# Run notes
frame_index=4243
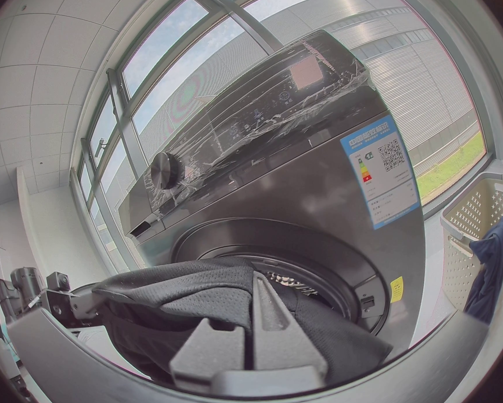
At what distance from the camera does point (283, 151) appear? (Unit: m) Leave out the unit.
0.148

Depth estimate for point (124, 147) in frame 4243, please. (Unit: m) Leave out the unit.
1.171

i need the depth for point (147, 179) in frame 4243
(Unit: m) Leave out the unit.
0.244

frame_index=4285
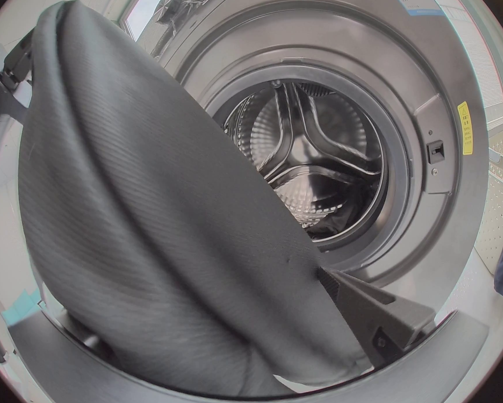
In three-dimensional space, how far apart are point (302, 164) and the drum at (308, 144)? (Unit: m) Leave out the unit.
0.066

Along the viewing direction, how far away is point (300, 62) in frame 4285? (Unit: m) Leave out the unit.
0.106

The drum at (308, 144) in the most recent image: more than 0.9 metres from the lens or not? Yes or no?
No

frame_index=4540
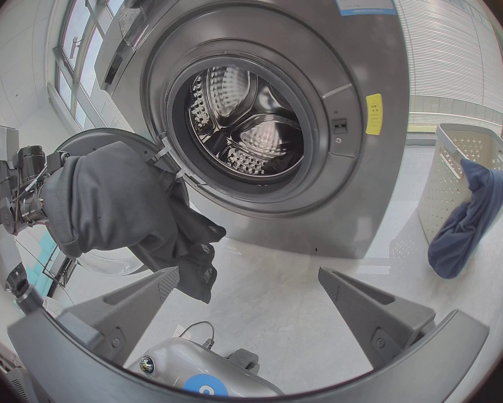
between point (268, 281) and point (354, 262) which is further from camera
point (268, 281)

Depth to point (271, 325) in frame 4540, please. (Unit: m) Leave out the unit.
0.407

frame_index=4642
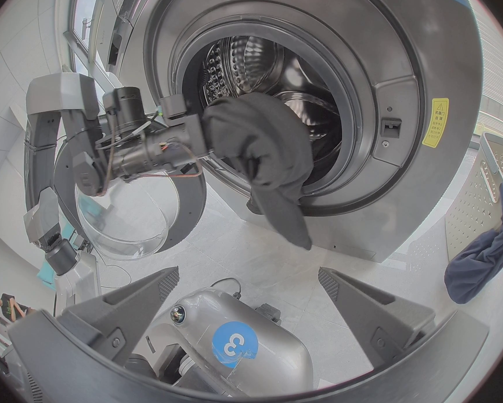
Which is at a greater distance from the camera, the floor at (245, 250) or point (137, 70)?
floor at (245, 250)

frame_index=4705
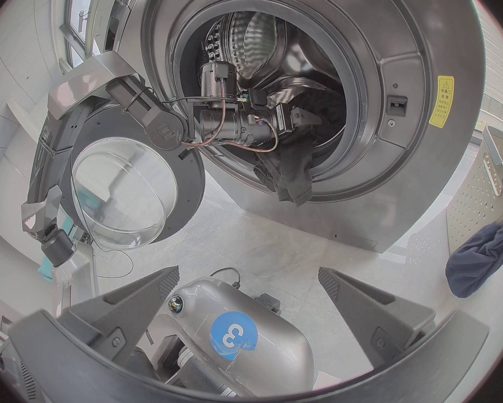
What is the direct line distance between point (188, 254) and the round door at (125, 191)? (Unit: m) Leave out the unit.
0.498

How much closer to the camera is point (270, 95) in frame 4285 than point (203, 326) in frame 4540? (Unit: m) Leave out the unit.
0.073

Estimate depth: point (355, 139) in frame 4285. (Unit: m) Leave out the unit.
0.347

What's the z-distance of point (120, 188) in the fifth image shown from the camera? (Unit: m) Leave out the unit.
0.305

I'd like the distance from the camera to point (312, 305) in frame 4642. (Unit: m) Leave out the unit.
0.409

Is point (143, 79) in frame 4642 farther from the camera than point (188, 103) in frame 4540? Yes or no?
No

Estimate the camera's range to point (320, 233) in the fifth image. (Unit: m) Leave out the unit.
0.471

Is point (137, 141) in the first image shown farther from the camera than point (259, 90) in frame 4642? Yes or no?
Yes

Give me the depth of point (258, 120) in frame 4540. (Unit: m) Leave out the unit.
0.499

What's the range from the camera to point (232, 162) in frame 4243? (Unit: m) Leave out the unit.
0.167

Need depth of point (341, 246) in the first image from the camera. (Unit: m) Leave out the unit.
0.160

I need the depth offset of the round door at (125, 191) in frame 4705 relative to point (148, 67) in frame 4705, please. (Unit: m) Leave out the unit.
0.132

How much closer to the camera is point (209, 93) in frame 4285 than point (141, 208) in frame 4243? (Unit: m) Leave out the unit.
0.102

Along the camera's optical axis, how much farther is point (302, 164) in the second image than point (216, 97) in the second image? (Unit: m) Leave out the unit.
0.276

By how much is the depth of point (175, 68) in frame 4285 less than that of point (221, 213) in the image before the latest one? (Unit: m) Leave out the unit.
0.669

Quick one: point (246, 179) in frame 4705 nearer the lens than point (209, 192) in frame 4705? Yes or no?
Yes

